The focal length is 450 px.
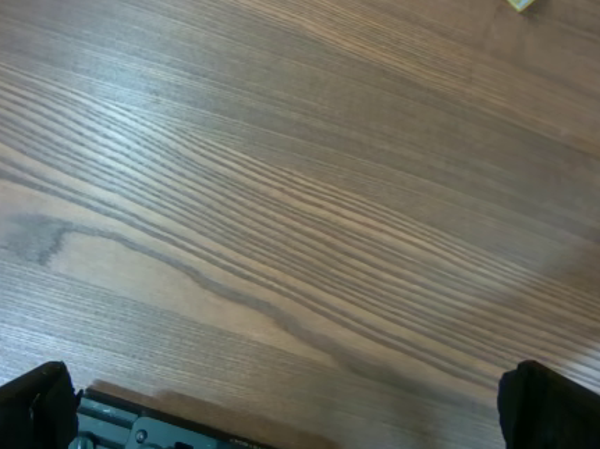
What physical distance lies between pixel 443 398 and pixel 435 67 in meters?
0.306

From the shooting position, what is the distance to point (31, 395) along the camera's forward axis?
0.080 metres

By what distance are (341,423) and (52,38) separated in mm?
425

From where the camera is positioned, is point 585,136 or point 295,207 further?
point 585,136

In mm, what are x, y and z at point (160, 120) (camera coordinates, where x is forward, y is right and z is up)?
(396, -122, 92)

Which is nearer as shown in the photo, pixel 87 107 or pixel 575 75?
pixel 87 107

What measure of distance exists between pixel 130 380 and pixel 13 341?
10.4 cm

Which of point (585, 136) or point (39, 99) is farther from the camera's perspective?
point (585, 136)

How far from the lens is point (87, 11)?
0.392m

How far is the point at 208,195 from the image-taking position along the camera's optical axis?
0.398 m

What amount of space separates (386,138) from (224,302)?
20.7cm

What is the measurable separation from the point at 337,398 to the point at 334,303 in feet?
0.279

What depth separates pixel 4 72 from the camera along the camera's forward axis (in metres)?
0.384

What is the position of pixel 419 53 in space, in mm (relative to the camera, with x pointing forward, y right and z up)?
(419, 111, 158)

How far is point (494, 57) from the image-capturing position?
42.5cm

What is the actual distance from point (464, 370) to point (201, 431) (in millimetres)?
240

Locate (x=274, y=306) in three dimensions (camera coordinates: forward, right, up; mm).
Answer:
(401, -22, -73)

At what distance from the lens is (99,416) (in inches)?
14.25

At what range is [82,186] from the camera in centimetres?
38.8

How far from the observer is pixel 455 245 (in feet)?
1.369

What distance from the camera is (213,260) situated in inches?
15.63
